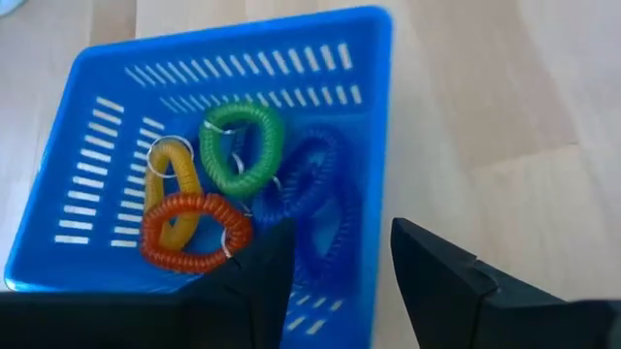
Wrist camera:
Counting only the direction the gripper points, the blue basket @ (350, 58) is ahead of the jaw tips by 39 mm.
